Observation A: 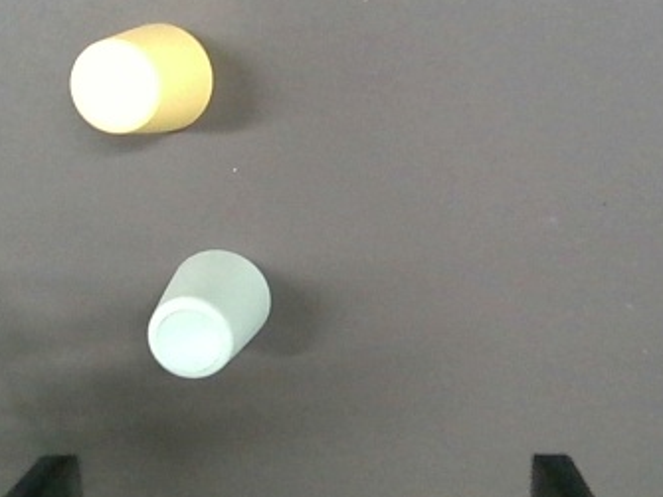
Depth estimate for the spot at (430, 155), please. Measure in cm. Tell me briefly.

Looks like 53.8 centimetres.

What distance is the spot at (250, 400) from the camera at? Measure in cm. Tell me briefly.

The depth is 60.2 centimetres.

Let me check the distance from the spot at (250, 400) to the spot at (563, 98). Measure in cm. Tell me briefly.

Somewhere around 32.4 centimetres.

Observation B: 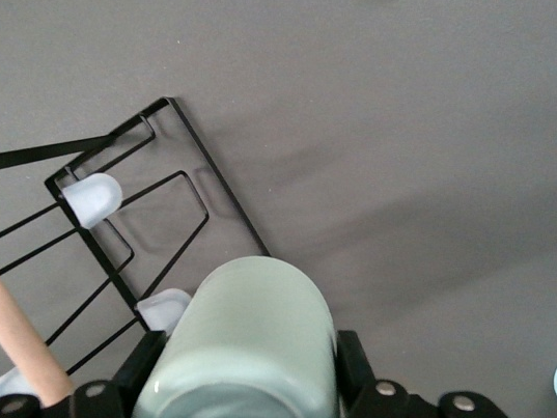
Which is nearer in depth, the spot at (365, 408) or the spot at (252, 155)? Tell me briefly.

Should be the spot at (365, 408).

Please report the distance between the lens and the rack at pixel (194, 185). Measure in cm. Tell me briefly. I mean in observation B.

I'd say 32.9 centimetres.

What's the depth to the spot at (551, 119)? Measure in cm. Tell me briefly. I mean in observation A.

Maybe 52.3 centimetres.

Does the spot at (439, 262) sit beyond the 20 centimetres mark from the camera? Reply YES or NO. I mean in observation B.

YES

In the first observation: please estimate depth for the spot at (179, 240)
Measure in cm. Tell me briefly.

I'd say 57.2 centimetres.

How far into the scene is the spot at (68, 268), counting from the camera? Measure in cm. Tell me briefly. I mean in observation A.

Maybe 58.6 centimetres.

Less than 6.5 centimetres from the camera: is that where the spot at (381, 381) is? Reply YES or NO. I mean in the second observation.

NO

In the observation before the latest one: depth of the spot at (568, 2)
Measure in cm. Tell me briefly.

Estimated at 50.1 centimetres.

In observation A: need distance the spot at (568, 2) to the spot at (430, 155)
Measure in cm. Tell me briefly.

Estimated: 13.7 centimetres.

